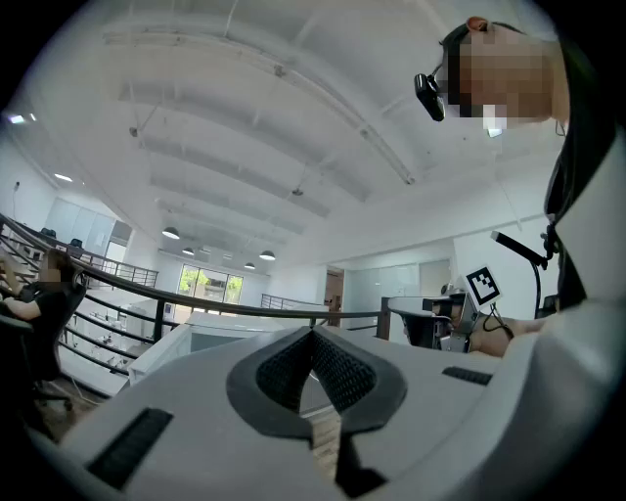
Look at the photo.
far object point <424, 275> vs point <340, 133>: point <424, 275>
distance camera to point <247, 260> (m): 6.66
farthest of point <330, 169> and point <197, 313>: point <330, 169>
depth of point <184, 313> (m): 5.33
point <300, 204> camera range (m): 3.94
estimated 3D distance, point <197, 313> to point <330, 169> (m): 3.08
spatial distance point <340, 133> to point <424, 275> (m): 4.04
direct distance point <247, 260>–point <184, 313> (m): 4.04
